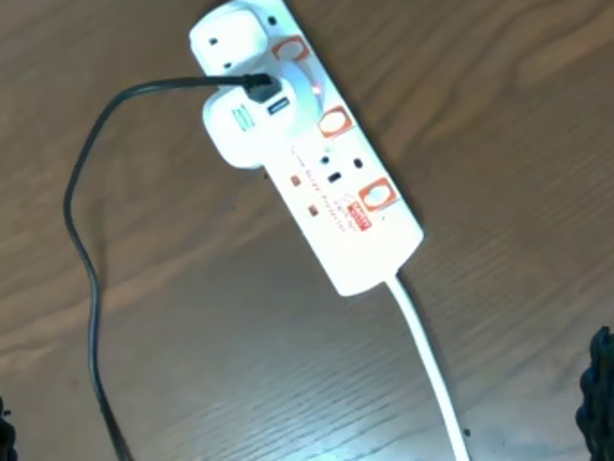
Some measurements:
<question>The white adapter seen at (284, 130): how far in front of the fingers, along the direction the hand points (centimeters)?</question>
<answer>25.7</answer>
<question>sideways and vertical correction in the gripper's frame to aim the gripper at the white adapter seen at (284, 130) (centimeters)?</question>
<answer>0.3 to the right, 3.3 down</answer>
